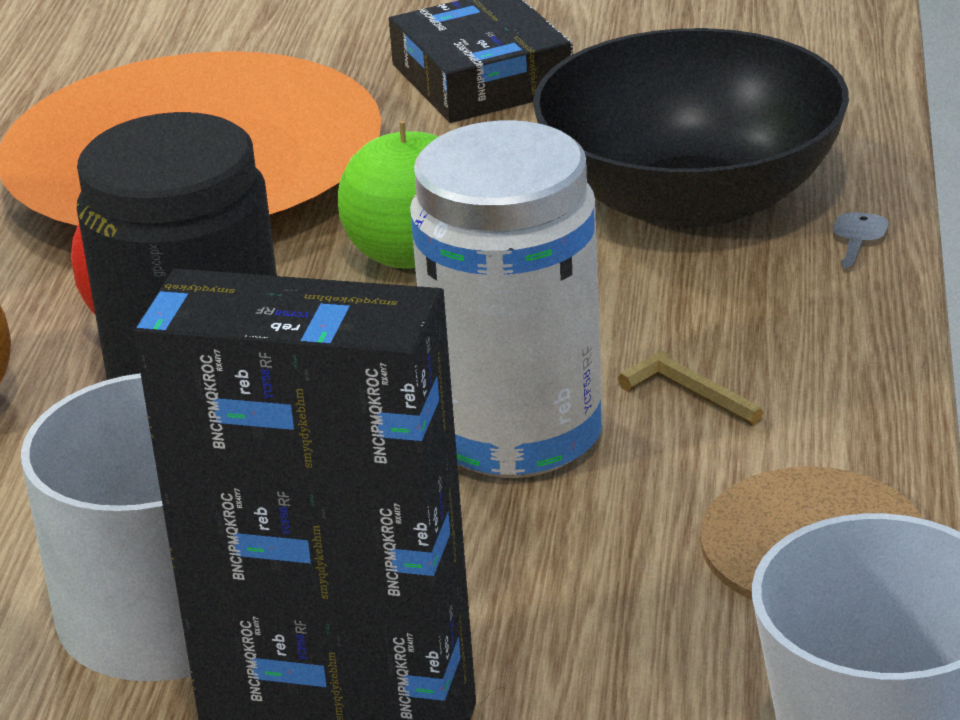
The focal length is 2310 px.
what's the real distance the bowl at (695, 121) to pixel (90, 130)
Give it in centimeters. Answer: 31.2
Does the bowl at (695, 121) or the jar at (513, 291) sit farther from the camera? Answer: bowl
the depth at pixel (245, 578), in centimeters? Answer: 76.2
